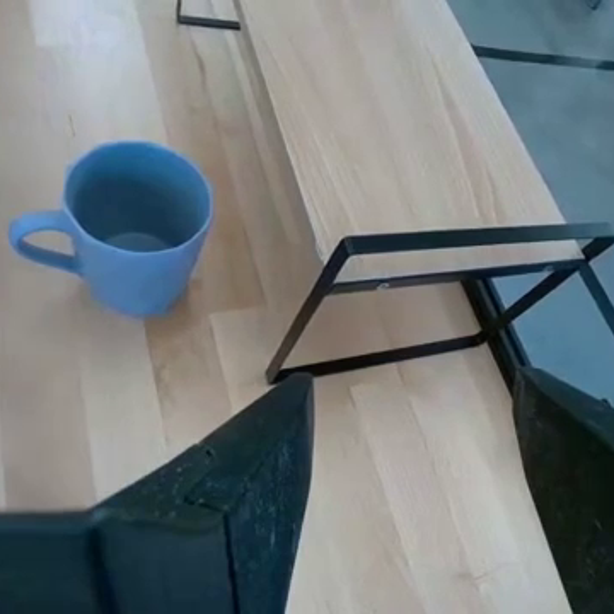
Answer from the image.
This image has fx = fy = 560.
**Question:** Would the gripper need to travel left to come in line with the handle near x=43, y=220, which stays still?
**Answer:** Yes.

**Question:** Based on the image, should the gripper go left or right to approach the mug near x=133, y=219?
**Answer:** Left.

